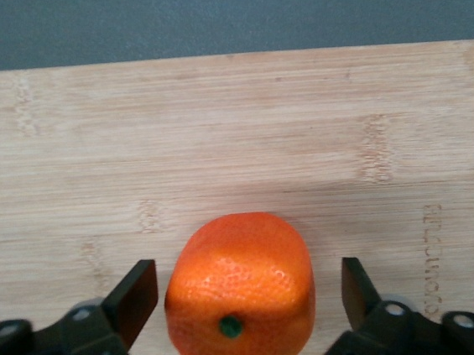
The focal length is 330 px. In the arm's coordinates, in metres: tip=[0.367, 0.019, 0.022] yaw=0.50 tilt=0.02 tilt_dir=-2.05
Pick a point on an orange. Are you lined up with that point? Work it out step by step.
Orange: at (241, 292)
Spot straight below the gripper: (250, 280)
Error right in the image ~ 0.000 m
Error up in the image ~ 0.015 m (as if seen from straight overhead; perspective puts the point's pixel below the landing spot)
Image right, in the arm's axes = (cos(yaw), sin(yaw)) = (cos(0.50), sin(0.50)) = (0.878, 0.479)
Image up, in the arm's axes = (-sin(yaw), cos(yaw)) = (-0.479, 0.878)
Move = error right * image right + error up * image up = 0.000 * (0.878, 0.479) + 0.015 * (-0.479, 0.878) = (-0.007, 0.013) m
Target = tip + move = (0.367, 0.019) + (-0.007, 0.013) = (0.360, 0.032) m
Length of the move = sqrt((-0.007)**2 + 0.013**2) = 0.015 m
Lined up (within 0.02 m)? 0.015 < 0.02, so yes
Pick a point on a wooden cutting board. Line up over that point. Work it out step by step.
Wooden cutting board: at (353, 143)
Spot straight below the gripper: (250, 280)
Error right in the image ~ 0.054 m
Error up in the image ~ 0.067 m
Image right, in the arm's axes = (cos(yaw), sin(yaw)) = (cos(0.50), sin(0.50)) = (0.878, 0.479)
Image up, in the arm's axes = (-sin(yaw), cos(yaw)) = (-0.479, 0.878)
Move = error right * image right + error up * image up = 0.054 * (0.878, 0.479) + 0.067 * (-0.479, 0.878) = (0.015, 0.085) m
Target = tip + move = (0.367, 0.019) + (0.015, 0.085) = (0.382, 0.104) m
Length of the move = sqrt(0.015**2 + 0.085**2) = 0.086 m
Lined up to begin with (within 0.02 m)? 0.086 >= 0.02, so no
